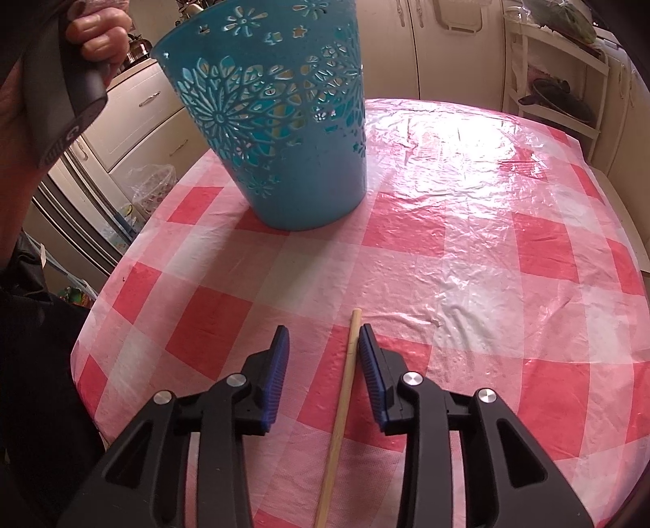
Comparing how far the surface at (411,199) and the surface at (514,330) are from the camera, the farther is the surface at (411,199).
The z-distance from the camera to the surface at (328,178) is 14.9cm.
From the viewpoint of this photo, the surface at (398,154) is 21.4cm away.
In this image, the depth of the surface at (342,230) is roughly 17.5cm.
Comparing the surface at (465,384) and the surface at (295,229), the more distant object is the surface at (295,229).
Measured point to point, the surface at (295,229) and the surface at (328,178) are 5.0cm apart.
